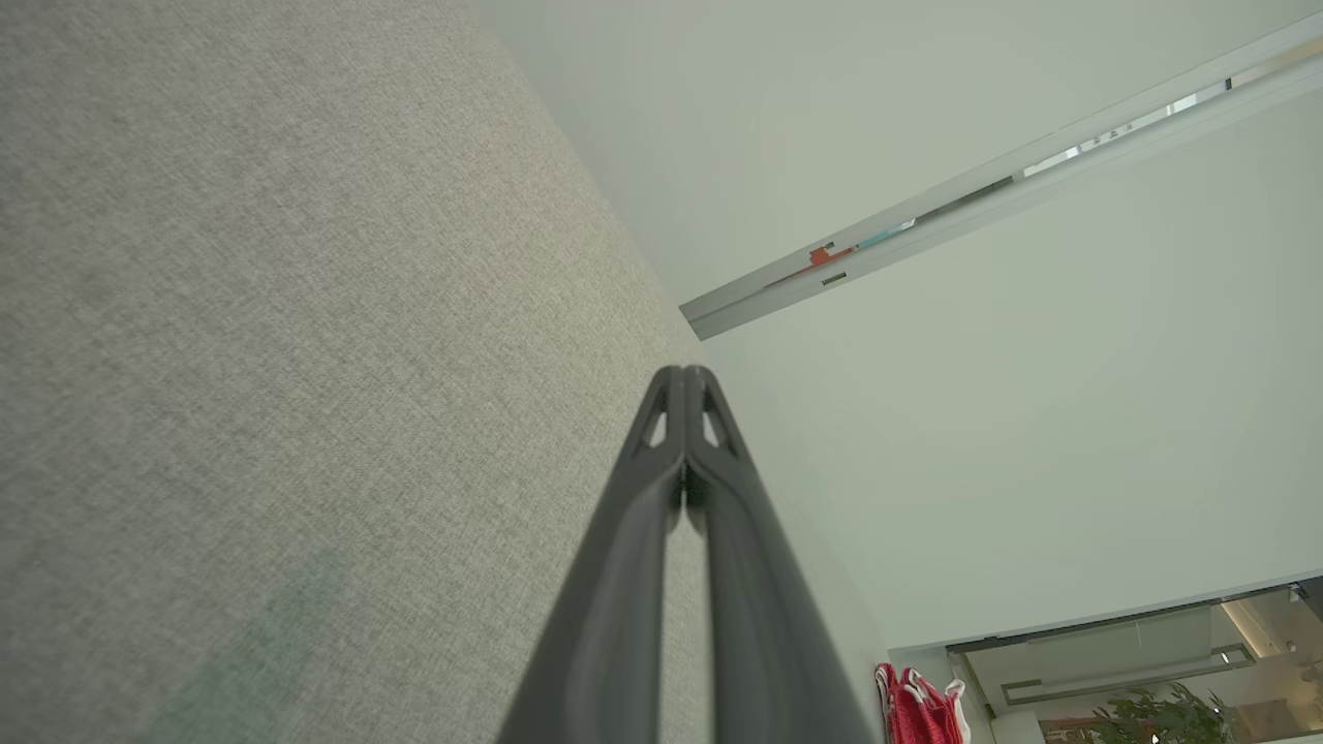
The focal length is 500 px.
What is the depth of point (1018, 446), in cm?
84.3
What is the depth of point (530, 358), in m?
0.243
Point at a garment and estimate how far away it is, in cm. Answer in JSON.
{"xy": [919, 709], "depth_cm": 50.6}
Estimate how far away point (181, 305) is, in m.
0.132
